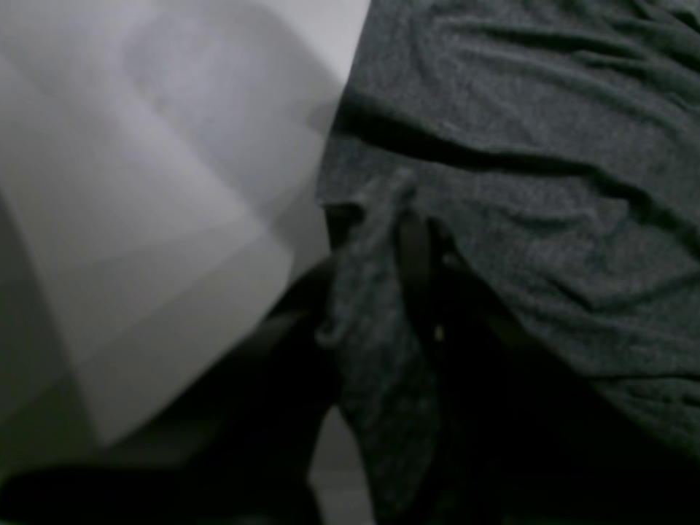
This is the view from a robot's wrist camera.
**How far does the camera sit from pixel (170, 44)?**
26.0 centimeters

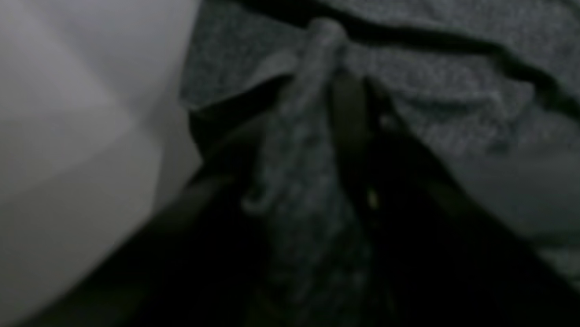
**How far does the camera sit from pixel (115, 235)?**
20.9 centimeters

